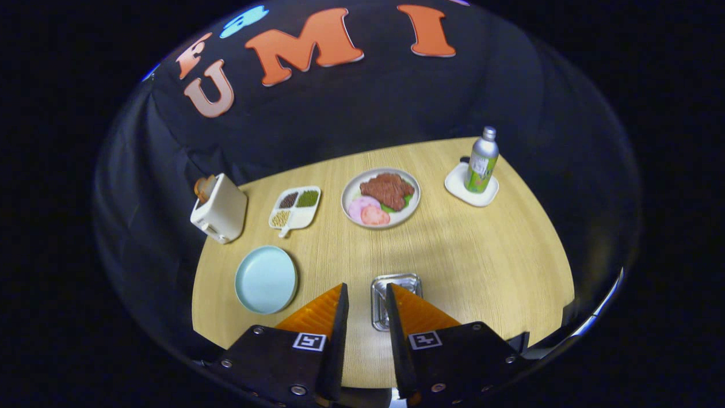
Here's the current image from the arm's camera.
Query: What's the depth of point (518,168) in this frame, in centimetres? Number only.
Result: 60.9
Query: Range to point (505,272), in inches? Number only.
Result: 11.2
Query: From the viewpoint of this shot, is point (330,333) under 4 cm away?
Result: no
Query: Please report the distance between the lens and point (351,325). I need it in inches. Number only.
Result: 11.7
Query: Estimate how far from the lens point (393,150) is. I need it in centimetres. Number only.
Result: 66.8
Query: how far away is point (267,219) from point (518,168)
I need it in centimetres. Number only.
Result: 103.9
